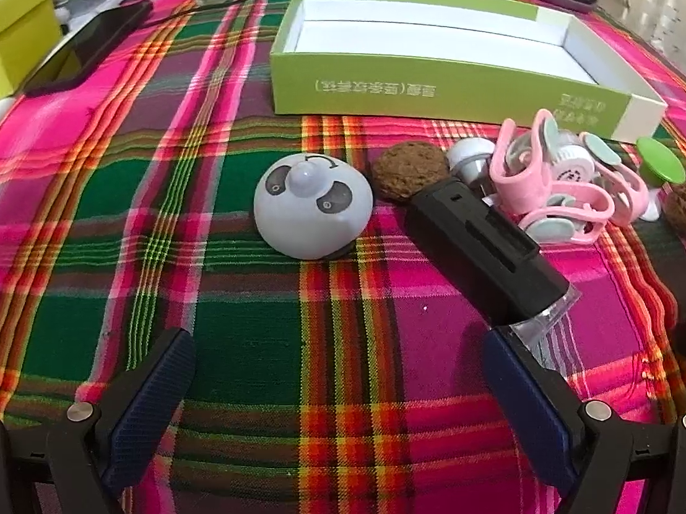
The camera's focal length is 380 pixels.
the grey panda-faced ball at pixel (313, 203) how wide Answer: approximately 0.043 m
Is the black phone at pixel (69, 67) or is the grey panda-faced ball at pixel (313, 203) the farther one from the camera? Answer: the black phone
